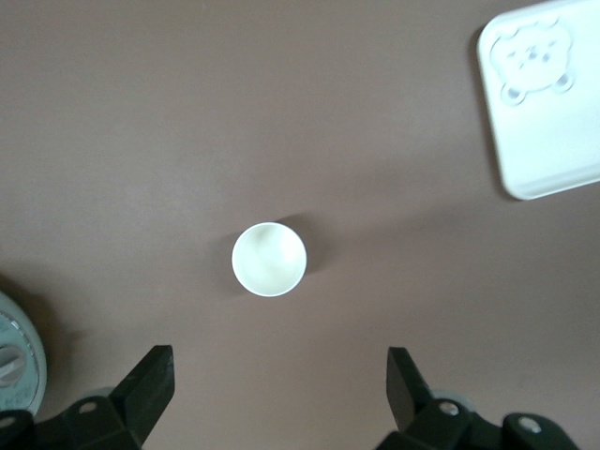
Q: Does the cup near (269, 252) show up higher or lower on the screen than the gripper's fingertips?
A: Higher.
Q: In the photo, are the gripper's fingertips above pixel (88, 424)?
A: Yes.
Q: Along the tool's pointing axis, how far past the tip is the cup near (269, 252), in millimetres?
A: Approx. 290 millimetres.
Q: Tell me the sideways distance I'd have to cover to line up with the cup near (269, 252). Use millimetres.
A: Left 32 millimetres.
